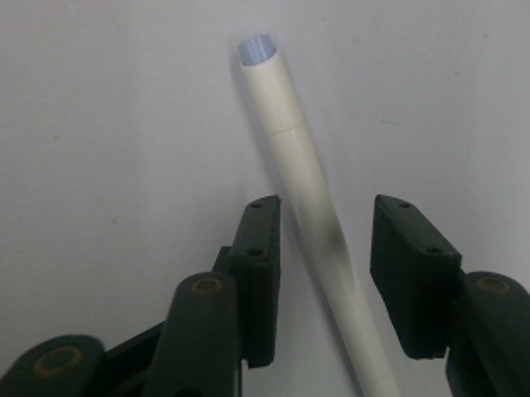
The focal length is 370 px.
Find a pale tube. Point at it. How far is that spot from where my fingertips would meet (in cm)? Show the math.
Where the fingertips would meet: at (315, 223), depth: about 11.2 cm
Pale tube: at (296, 156), depth: about 11.2 cm
Forward = object depth - fingertip depth = 11.2 - 11.2 = 0.0 cm
Right of the fingertips: about -0.6 cm
Down from the fingertips: about -2.1 cm
Total distance = sqrt(forward^2 + right^2 + down^2) = sqrt(0.0^2 + (-0.6)^2 + (-2.1)^2) = 2.2 cm
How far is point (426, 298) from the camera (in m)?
0.073
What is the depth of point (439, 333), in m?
0.075
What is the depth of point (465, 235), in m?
0.141
